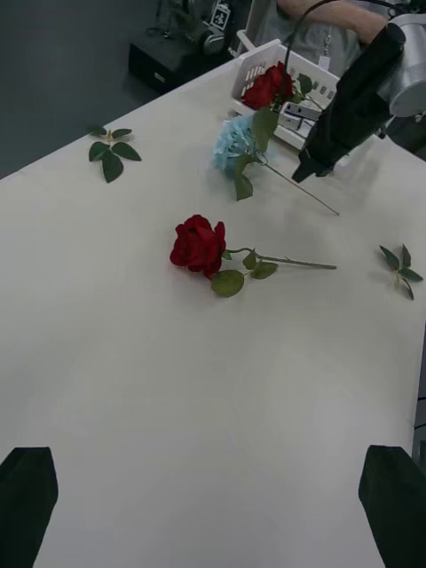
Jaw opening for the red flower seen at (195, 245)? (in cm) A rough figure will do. 7 cm
